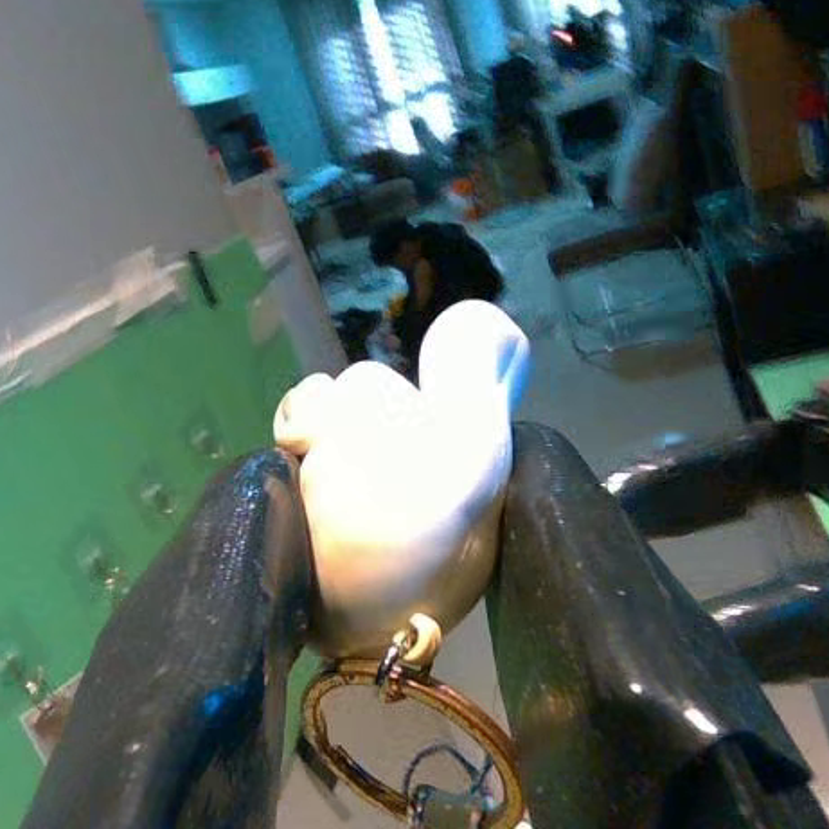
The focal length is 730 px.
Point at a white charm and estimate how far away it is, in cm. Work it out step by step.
Position in the image: (401, 479)
Endpoints: (303, 502), (514, 457)
Apparent span = √((514 − 303)² + (502 − 457)²) = 216 px
Physical span ≈ 2.4 cm
Depth = focal length × physical span ÷ apparent span = 730 × 2.4 ÷ 216 = 8.1 cm
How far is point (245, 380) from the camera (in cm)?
77.5
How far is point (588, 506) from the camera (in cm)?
7.2
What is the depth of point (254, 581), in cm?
6.6
